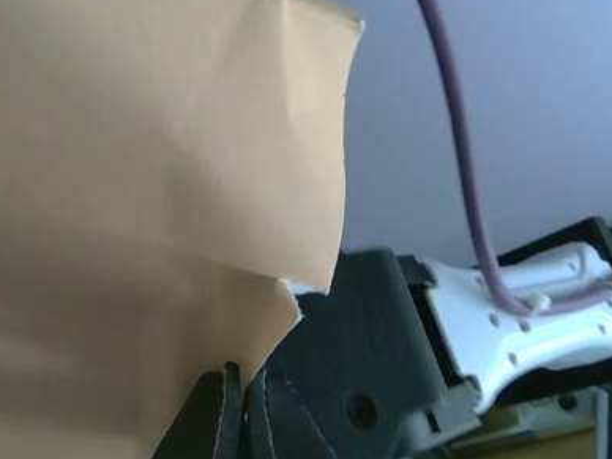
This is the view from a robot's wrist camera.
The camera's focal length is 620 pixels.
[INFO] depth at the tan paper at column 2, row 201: 4.0 inches
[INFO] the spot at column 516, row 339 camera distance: 10.4 inches
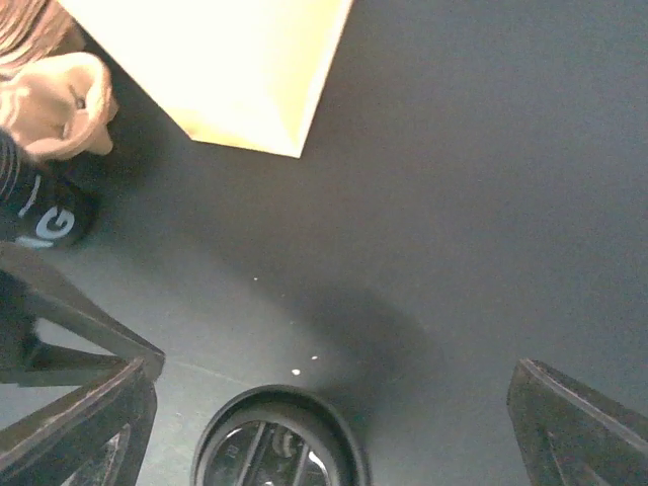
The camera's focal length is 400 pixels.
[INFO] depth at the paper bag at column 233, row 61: 9.3 inches
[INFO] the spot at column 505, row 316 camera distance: 10.9 inches
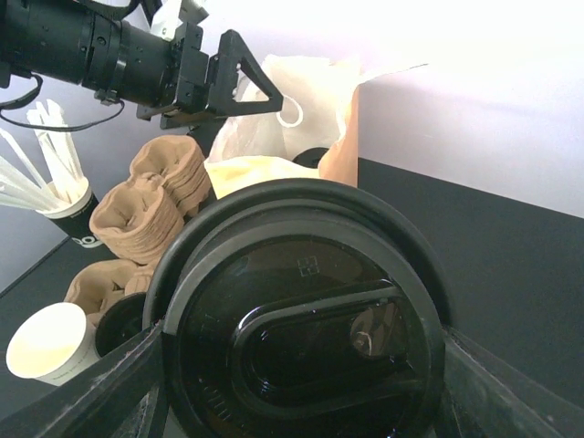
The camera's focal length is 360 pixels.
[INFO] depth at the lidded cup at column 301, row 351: 3.5 inches
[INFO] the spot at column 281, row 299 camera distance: 3.5 inches
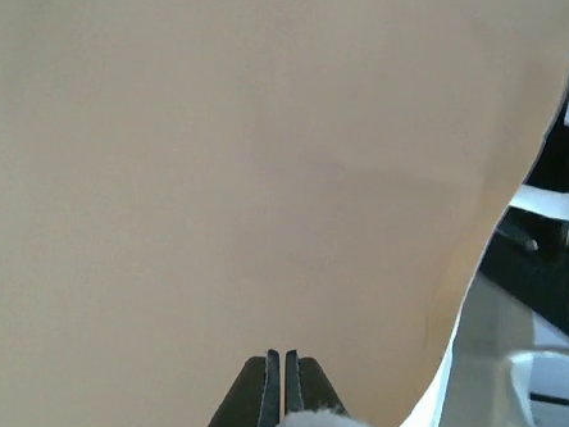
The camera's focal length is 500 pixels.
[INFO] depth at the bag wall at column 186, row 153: 6.5 inches
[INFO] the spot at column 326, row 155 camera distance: 5.8 inches
